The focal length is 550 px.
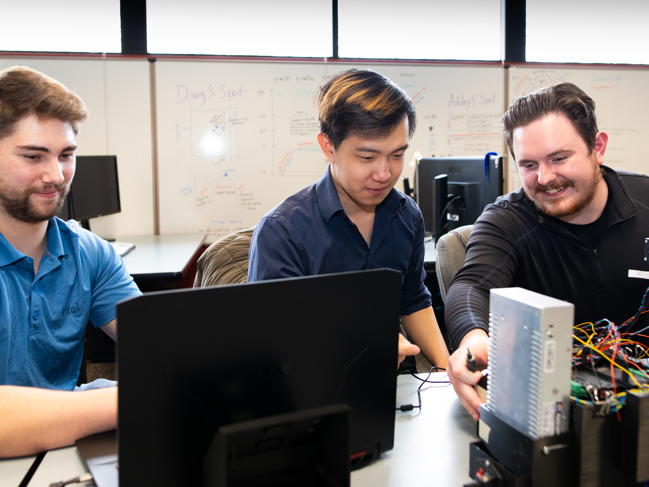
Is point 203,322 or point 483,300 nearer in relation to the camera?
point 203,322

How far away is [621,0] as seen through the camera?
14.3ft

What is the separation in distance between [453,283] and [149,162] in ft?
9.79

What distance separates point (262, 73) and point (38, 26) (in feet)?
4.99

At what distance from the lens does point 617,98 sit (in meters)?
4.27

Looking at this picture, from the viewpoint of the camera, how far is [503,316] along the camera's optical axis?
2.53ft

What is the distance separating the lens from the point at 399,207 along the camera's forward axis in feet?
5.13

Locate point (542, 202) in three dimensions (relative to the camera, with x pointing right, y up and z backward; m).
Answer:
(0.60, 0.11, -1.50)

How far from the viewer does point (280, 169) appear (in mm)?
4006

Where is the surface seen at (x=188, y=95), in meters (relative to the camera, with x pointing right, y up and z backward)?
(-0.94, 1.03, -3.87)

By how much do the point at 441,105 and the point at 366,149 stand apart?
3016 mm

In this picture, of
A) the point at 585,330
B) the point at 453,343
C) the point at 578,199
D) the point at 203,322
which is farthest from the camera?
the point at 578,199

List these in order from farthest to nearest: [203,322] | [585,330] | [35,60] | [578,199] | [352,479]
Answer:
[35,60], [578,199], [585,330], [352,479], [203,322]

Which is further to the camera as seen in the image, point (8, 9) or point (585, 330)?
point (8, 9)

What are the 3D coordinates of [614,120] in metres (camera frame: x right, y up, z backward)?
(2.28, 0.97, -4.30)

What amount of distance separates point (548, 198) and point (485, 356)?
67cm

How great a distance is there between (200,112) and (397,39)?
1571mm

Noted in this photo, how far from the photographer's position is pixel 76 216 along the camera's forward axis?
9.98ft

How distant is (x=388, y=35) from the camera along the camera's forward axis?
13.6ft

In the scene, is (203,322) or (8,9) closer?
(203,322)

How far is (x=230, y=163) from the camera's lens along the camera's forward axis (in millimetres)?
3955

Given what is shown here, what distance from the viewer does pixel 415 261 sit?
1.60 metres

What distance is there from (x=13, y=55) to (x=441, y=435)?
3.91 meters
